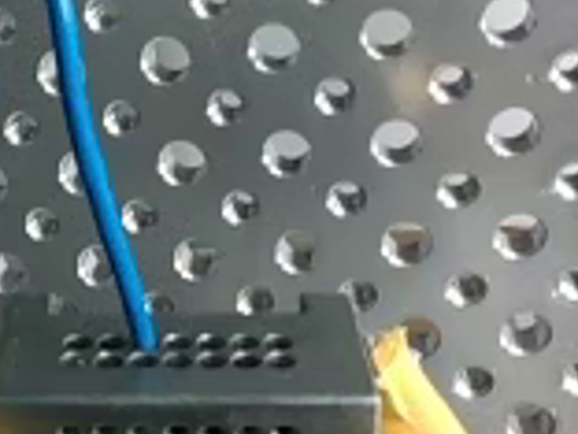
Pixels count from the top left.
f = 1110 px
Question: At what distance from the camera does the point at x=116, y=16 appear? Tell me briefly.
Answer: Seen from the camera, the point at x=116, y=16 lies at a depth of 20.3 centimeters.

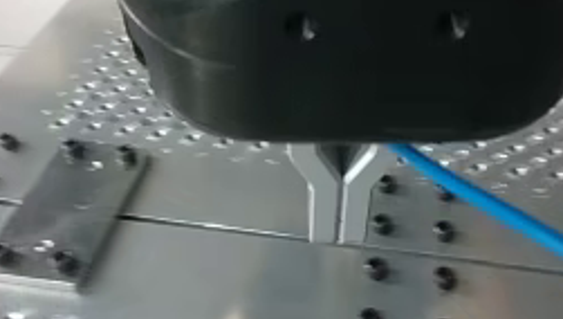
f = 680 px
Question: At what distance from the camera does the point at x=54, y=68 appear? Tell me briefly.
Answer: Seen from the camera, the point at x=54, y=68 lies at a depth of 45.2 centimeters.

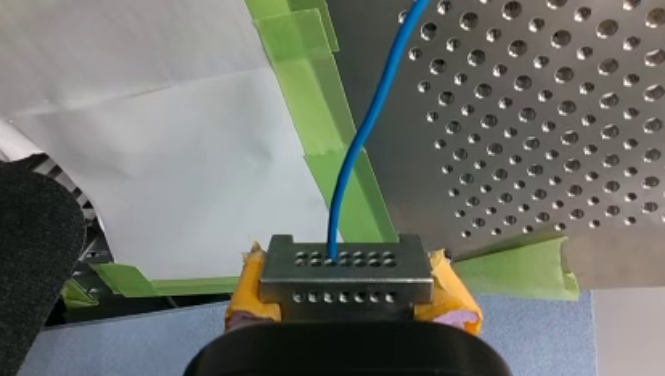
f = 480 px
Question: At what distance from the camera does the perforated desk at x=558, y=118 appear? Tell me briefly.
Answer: Seen from the camera, the perforated desk at x=558, y=118 lies at a depth of 26.8 centimeters.

